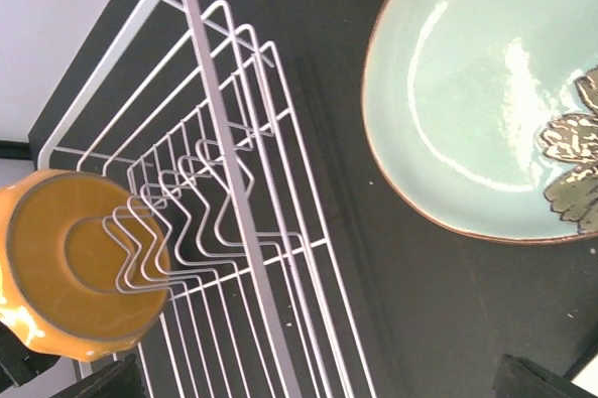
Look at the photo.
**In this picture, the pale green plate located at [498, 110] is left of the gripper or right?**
right

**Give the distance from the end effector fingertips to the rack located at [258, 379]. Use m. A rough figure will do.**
about 0.33 meters

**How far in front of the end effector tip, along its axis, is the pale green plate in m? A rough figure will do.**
about 0.18 meters

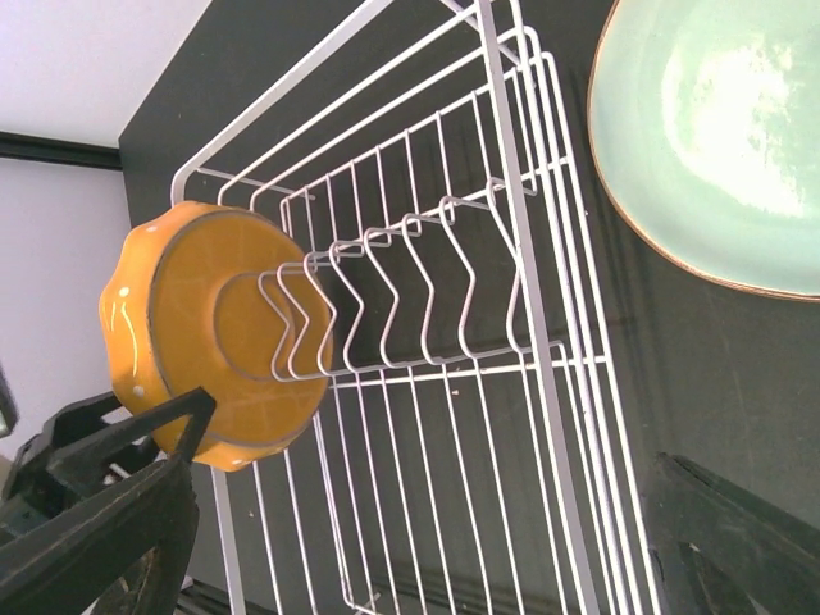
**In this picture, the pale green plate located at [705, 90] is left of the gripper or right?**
right

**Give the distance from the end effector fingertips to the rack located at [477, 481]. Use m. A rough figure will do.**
about 0.28 meters

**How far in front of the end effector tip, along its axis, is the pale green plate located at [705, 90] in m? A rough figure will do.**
about 0.19 meters

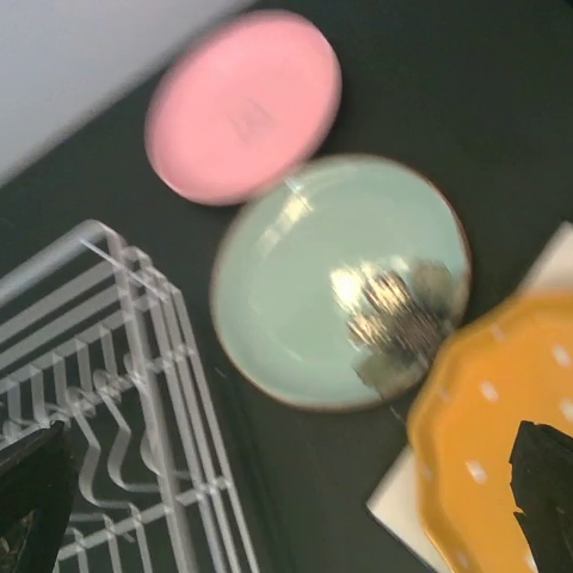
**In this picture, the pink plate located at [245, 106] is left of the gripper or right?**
left

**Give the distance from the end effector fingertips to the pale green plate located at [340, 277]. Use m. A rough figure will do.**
about 0.28 meters

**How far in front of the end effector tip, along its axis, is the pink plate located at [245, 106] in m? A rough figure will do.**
about 0.42 meters

